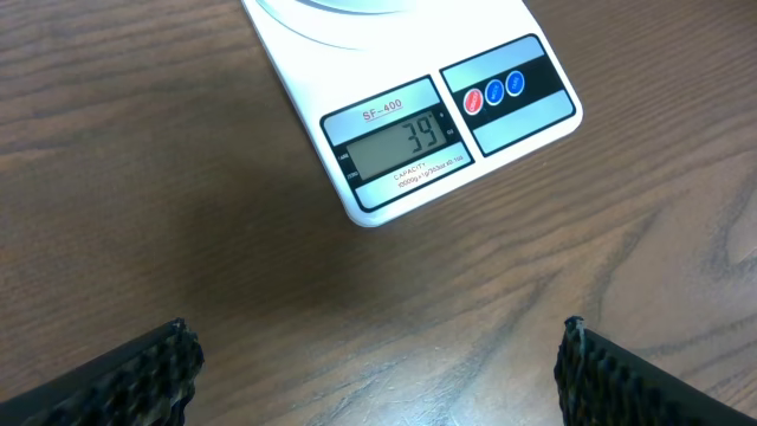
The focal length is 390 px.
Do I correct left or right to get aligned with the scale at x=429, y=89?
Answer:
Right
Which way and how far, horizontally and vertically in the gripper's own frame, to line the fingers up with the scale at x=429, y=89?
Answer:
Right 2.7cm, then up 4.1cm
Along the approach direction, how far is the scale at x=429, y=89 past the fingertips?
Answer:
14.7cm
